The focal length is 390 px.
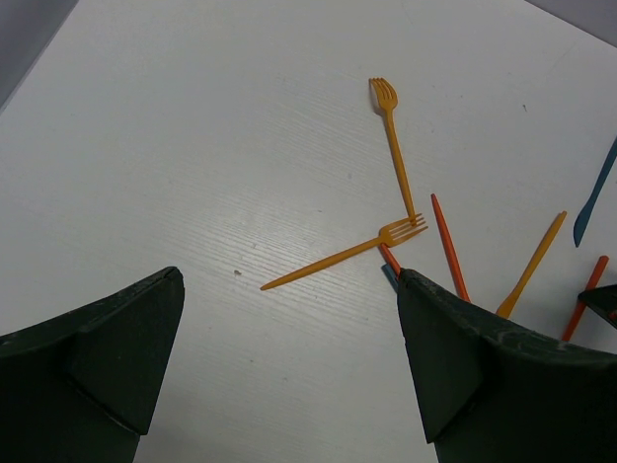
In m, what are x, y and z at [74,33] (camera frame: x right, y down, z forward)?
(-0.231, -0.196, 0.377)

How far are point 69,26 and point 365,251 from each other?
1.211ft

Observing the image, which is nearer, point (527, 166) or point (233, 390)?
point (233, 390)

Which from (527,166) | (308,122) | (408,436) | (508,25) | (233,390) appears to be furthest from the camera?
(508,25)

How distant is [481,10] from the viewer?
50.6cm

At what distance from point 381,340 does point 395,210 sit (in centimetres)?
13.2

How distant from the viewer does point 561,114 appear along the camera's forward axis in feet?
1.618

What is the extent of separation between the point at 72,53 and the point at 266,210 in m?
0.243

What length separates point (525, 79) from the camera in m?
0.494

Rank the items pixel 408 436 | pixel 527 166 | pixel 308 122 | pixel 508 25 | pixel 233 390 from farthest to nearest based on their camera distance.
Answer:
pixel 508 25
pixel 527 166
pixel 308 122
pixel 408 436
pixel 233 390

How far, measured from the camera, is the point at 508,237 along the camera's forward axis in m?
0.431

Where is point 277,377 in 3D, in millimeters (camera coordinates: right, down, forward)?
(-27, 129, 341)

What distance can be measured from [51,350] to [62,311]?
0.960ft

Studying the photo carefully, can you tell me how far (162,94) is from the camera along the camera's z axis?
381 millimetres

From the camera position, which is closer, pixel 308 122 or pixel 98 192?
pixel 98 192

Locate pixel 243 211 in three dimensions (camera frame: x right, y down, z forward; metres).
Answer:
(-0.062, -0.019, 0.370)

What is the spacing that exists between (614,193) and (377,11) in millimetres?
369

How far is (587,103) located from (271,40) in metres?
0.417

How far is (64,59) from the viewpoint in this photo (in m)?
0.368

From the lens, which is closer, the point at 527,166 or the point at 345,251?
the point at 345,251

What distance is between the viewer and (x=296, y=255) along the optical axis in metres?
0.371

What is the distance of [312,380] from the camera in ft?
1.137

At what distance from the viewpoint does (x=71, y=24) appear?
1.241 feet
